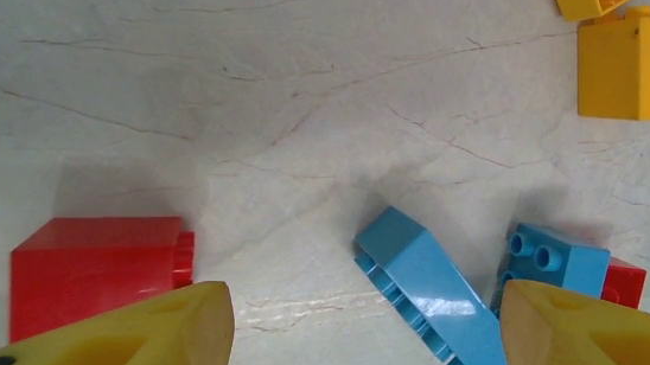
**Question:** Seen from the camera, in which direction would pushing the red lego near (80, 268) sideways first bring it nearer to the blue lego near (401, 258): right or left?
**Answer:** right

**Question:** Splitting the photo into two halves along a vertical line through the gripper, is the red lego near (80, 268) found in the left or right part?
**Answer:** left

